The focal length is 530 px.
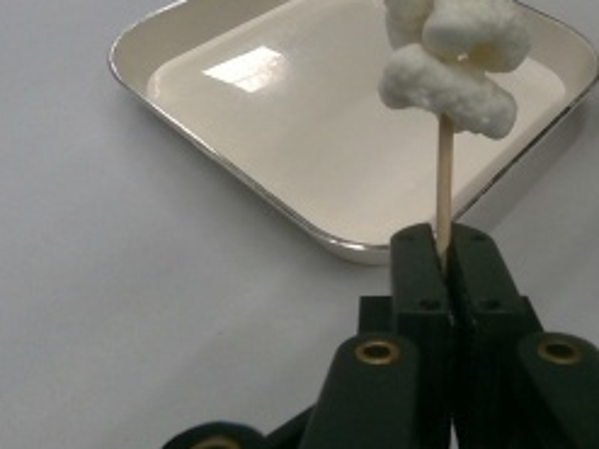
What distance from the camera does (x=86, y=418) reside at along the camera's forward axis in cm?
14.2

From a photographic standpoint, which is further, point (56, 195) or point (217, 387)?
point (56, 195)

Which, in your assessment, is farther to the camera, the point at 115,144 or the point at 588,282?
the point at 115,144

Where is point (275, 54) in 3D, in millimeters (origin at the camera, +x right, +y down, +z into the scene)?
(-9, -72, 231)

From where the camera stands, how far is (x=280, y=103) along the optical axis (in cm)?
21.1

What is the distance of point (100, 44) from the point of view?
9.56 inches

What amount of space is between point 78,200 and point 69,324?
4.7 centimetres

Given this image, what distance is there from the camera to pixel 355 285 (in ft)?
0.524

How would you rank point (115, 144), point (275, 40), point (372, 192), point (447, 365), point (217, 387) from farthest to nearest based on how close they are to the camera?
point (275, 40) → point (115, 144) → point (372, 192) → point (217, 387) → point (447, 365)

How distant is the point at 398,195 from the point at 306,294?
0.161ft

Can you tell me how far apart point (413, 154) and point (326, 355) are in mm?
84

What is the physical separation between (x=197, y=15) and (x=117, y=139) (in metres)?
0.066

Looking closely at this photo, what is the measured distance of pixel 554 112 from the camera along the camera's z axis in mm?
200

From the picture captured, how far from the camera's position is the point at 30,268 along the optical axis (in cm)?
17.2

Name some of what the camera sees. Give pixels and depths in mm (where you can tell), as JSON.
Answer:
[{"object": "thin wooden skewer", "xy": [445, 178]}, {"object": "square white dish", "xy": [234, 49], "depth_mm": 234}]

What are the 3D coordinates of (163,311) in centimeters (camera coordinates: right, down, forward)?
(-3.8, 2.5, 16.0)

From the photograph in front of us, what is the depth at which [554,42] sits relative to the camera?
21.2 centimetres

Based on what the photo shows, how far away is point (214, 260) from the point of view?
0.169 metres
